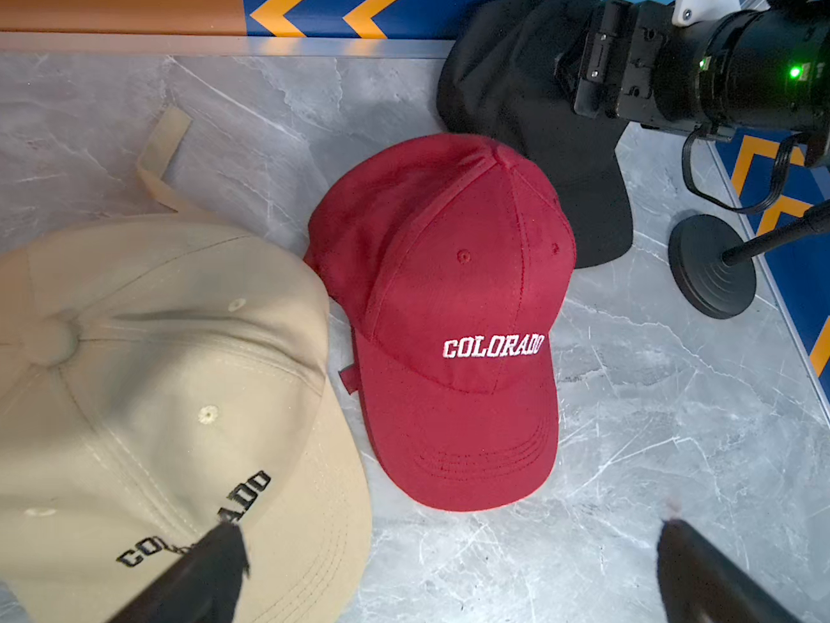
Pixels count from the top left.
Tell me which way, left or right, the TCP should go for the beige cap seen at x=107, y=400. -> It's left for the beige cap seen at x=107, y=400.
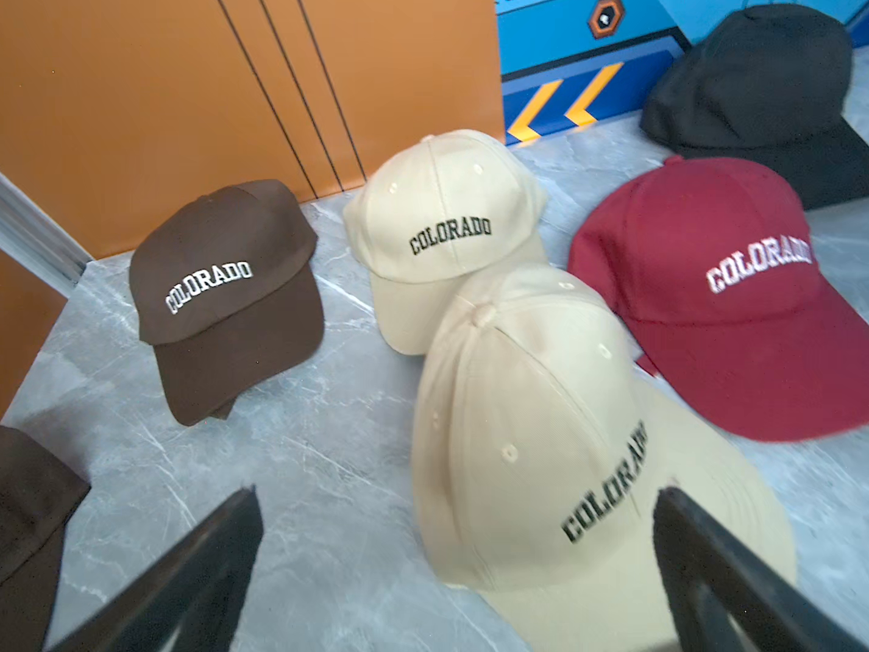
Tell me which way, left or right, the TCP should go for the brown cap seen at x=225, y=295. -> It's left for the brown cap seen at x=225, y=295.
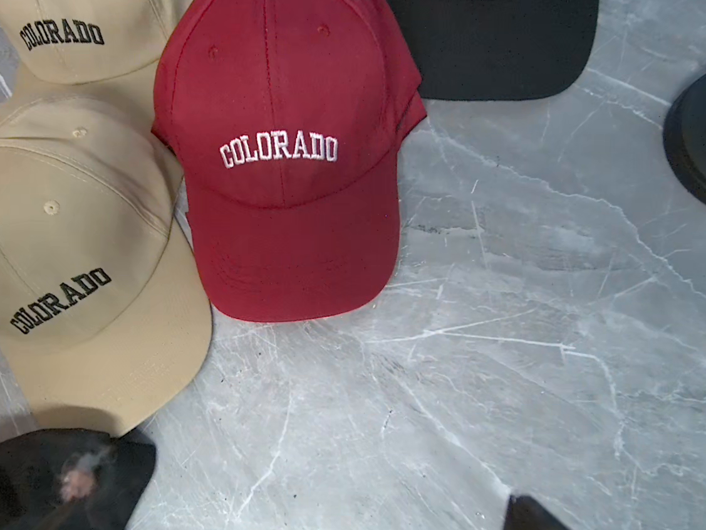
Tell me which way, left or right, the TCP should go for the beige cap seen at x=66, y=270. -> It's left for the beige cap seen at x=66, y=270.
